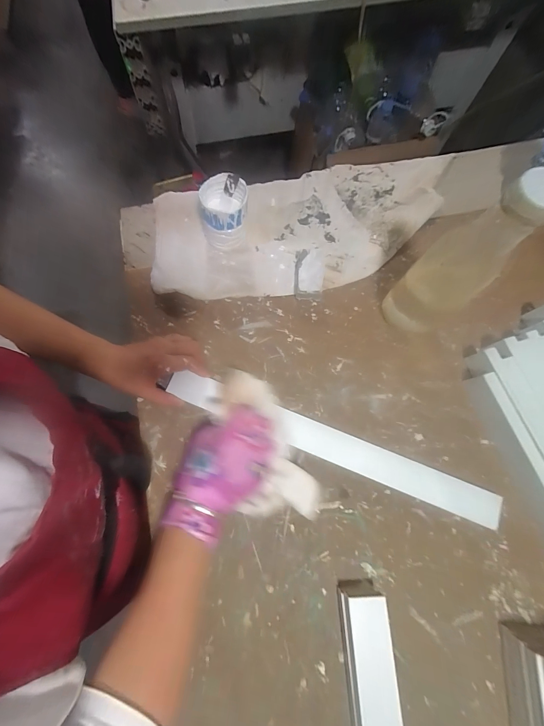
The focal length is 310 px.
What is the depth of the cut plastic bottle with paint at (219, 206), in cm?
44.1
